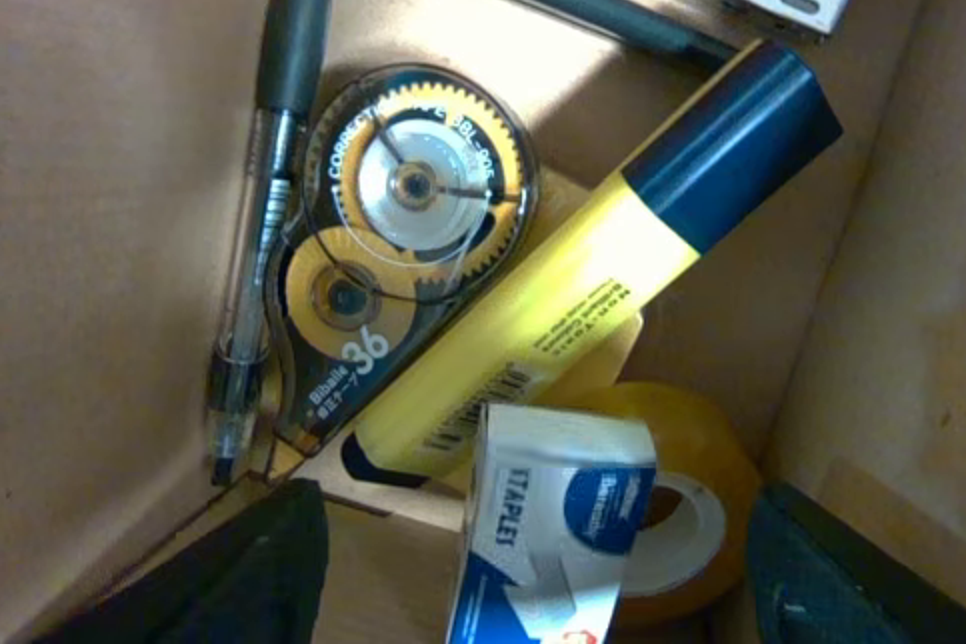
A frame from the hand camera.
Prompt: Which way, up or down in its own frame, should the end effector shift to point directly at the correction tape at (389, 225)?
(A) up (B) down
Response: A

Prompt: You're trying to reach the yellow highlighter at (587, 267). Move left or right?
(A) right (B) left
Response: A

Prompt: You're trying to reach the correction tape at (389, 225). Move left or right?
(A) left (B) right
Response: A

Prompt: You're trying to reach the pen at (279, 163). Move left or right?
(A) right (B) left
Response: B

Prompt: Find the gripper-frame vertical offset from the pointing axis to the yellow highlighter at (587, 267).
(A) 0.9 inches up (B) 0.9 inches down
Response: A

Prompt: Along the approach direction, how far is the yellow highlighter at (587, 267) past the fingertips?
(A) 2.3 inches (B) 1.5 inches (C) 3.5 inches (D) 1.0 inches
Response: B

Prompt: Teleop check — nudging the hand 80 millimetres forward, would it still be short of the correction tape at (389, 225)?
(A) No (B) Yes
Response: A

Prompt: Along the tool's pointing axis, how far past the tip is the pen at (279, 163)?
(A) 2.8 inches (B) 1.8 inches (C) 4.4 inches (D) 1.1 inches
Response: A

